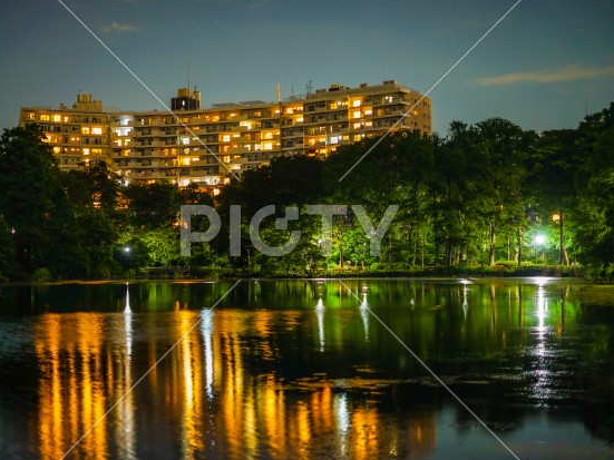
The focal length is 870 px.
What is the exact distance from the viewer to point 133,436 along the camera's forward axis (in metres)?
14.3

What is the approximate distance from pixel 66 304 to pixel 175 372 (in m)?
27.6

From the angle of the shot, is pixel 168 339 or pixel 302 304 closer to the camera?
pixel 168 339

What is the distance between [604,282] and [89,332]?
4395cm

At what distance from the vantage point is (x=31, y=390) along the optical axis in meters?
18.6

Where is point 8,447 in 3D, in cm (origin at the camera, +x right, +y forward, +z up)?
(-474, 1373, -345)

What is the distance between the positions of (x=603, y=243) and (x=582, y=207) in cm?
1950

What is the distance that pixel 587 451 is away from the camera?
13.4m

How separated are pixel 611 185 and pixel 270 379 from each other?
42672 mm

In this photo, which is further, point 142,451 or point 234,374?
point 234,374

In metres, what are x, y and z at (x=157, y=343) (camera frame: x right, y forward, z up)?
(-4.66, 27.10, -3.54)

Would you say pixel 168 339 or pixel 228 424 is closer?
pixel 228 424

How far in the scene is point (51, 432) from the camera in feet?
47.6

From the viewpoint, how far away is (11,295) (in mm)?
55909

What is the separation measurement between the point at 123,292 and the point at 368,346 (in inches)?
1506

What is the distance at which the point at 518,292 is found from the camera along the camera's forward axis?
179ft

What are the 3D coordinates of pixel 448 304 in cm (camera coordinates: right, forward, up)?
(709, 4386, -374)

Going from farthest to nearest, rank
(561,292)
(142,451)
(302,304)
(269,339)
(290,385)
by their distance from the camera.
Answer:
(561,292)
(302,304)
(269,339)
(290,385)
(142,451)

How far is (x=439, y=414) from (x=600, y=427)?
2.76 meters

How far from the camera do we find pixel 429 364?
72.6 feet

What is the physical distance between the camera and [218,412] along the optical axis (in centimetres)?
1606

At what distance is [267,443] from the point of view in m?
13.8

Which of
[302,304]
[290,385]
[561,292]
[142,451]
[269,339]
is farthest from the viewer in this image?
[561,292]
